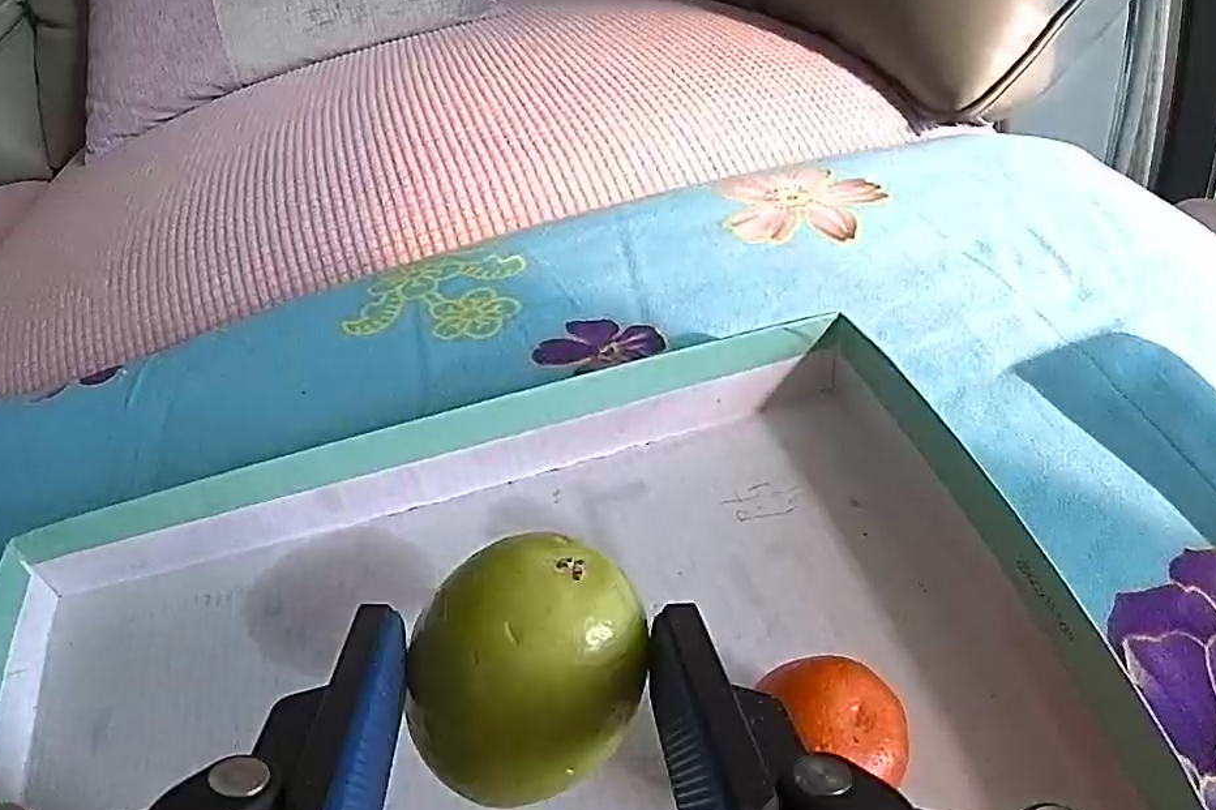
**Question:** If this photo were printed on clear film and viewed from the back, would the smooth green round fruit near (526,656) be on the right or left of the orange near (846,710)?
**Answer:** Right

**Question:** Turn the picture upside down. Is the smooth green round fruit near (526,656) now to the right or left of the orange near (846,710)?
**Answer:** Right

